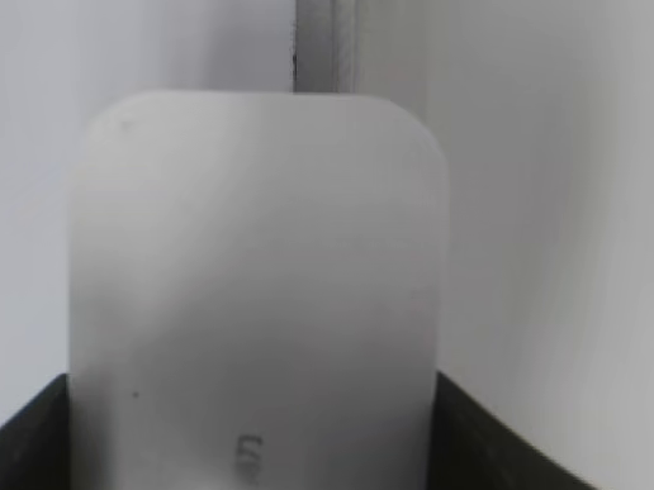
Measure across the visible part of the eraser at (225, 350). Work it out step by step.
True span ~ 5.9 cm
Endpoints: (70, 348), (435, 355)
Span in pixels = sqrt((435 - 70)**2 + (355 - 348)**2) = 365 px
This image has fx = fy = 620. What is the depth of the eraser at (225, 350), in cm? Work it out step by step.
Depth = focal length * true span / span in pixels = 620 * 5.9 / 365 = 10.0 cm
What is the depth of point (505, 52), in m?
0.19
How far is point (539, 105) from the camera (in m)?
0.19
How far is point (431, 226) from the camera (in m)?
0.10
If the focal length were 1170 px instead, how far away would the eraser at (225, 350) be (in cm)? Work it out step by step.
Depth = focal length * true span / span in pixels = 1170 * 5.9 / 365 = 18.9 cm
